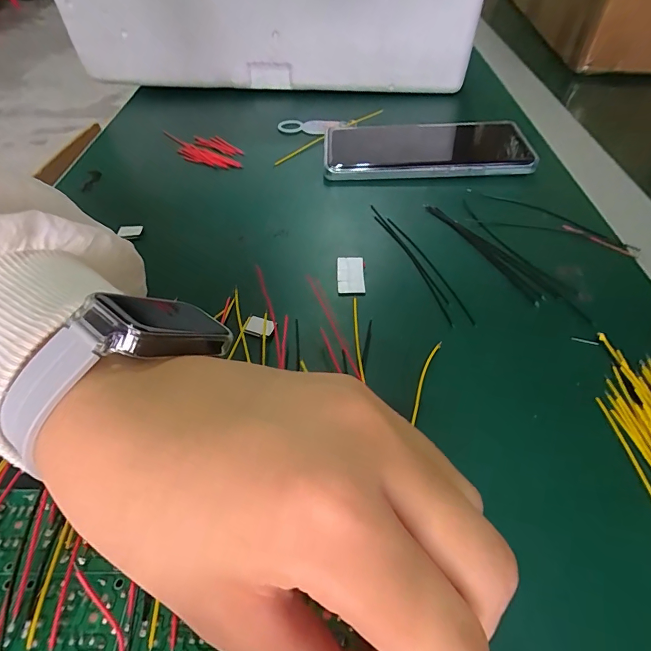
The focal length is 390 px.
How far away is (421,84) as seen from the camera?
1.310 feet

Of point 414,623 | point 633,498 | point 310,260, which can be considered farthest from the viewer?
point 310,260

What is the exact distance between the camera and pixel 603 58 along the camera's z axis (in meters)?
0.443

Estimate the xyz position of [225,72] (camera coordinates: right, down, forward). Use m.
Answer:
(-0.099, -0.251, 0.392)

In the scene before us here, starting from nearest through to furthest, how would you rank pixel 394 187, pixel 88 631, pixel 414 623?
pixel 414 623 → pixel 88 631 → pixel 394 187

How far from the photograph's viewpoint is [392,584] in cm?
7.2

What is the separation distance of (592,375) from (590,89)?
1.515ft

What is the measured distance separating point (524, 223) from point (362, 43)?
248 mm

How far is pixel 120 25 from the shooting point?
36.6 centimetres

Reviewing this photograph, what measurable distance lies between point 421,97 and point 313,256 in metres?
0.223

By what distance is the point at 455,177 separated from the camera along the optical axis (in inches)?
11.86

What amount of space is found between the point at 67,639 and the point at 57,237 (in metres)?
0.130

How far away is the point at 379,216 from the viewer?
268 mm

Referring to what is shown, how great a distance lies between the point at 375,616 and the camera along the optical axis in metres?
0.072

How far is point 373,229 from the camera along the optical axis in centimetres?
27.1

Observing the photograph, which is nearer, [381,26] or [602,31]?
[381,26]

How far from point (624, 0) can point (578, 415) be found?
1.468 feet

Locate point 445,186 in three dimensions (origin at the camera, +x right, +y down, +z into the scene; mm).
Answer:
(90, -104, 296)

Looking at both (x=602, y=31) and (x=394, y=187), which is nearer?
(x=394, y=187)

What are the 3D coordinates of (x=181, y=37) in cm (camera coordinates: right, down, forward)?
(-13.5, -26.8, 36.8)

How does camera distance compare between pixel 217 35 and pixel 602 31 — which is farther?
pixel 602 31

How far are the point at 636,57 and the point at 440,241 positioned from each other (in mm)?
414

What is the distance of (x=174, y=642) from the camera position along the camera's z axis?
0.114 meters
